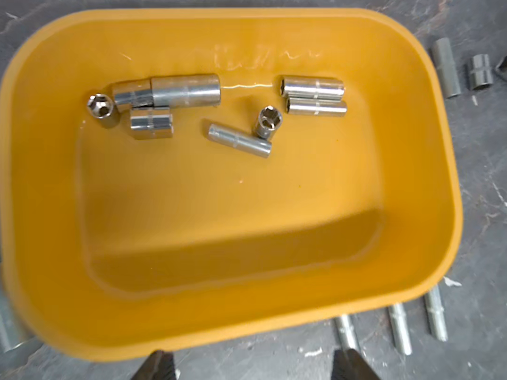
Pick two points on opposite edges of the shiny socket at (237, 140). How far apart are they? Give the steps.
True size ≈ 4.6 cm
Endpoints: (208, 130), (270, 151)
Size in pixels = sqrt((270 - 208)^2 + (151 - 130)^2) = 65 px
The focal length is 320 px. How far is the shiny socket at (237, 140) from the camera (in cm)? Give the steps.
Depth = focal length * true size / size in pixels = 320 * 4.6 / 65 = 22.6 cm
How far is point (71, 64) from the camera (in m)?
0.181
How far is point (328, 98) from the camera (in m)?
0.244
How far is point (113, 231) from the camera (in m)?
0.211
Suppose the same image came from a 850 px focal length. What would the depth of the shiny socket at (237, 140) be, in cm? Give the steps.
Depth = focal length * true size / size in pixels = 850 * 4.6 / 65 = 60.2 cm
